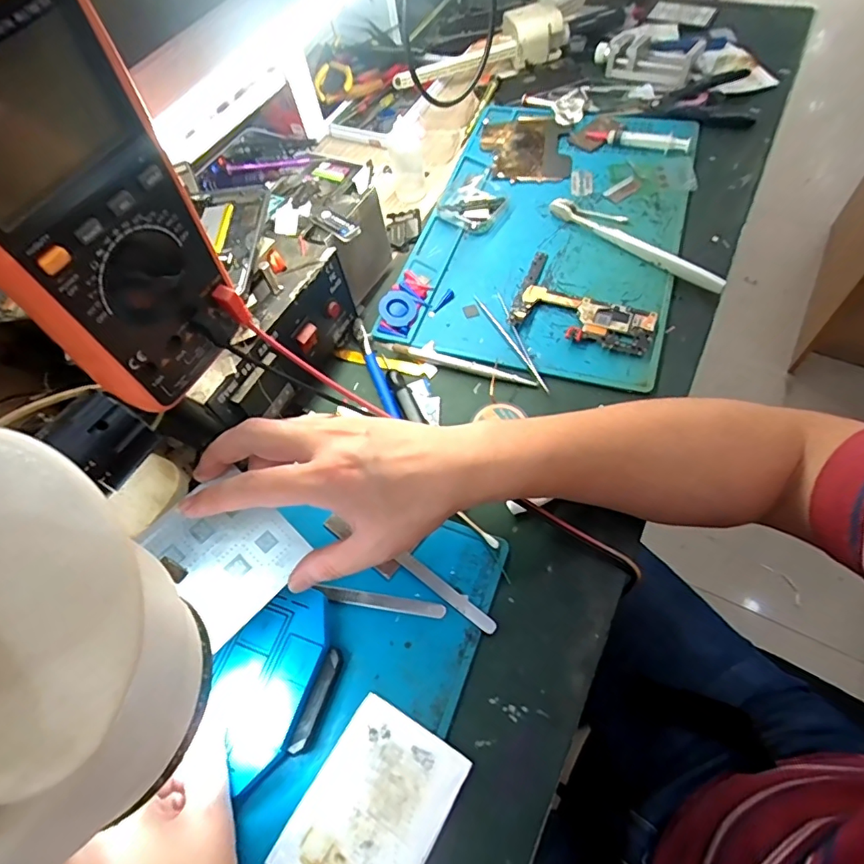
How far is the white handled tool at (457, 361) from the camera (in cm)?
44.6
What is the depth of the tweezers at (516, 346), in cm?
44.7
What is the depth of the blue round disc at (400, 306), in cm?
47.4
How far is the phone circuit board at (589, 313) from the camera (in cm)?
46.1
